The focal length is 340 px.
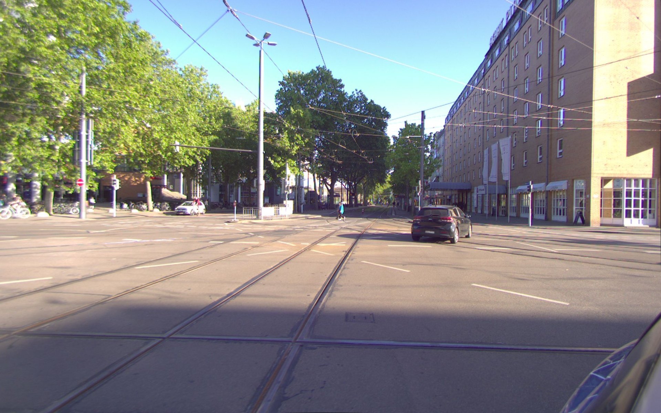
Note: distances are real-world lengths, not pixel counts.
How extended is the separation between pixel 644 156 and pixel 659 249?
21.0 meters

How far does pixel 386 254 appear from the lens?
921cm

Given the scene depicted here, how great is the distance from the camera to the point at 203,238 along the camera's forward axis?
39.9 feet

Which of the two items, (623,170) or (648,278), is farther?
(623,170)

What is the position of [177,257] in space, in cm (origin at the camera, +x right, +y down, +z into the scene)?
(-359, 128, 826)

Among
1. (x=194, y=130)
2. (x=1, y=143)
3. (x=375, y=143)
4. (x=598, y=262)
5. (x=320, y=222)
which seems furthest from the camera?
(x=375, y=143)

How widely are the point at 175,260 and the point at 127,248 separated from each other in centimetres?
256

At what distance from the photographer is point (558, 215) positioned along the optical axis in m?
33.0

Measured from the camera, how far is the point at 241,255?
8726 mm

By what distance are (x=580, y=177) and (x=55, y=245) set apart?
118 feet

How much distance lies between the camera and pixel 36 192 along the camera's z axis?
39317 millimetres

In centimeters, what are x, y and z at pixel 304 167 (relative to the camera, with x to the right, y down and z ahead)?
(-247, -392, 3905)

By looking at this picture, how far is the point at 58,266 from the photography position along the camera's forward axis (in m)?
7.00

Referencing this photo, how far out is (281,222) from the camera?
2226 cm

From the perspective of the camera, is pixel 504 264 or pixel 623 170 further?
pixel 623 170

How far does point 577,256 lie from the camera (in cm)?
963

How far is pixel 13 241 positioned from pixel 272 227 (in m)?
10.0

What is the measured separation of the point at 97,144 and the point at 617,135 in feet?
146

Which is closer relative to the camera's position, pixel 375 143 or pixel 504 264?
pixel 504 264

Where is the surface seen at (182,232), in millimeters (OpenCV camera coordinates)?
(-5932, 1206, 14108)

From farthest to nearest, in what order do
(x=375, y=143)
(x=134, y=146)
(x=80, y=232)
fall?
1. (x=375, y=143)
2. (x=134, y=146)
3. (x=80, y=232)

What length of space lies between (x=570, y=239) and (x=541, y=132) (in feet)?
89.2

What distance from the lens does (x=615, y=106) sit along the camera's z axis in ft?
88.4
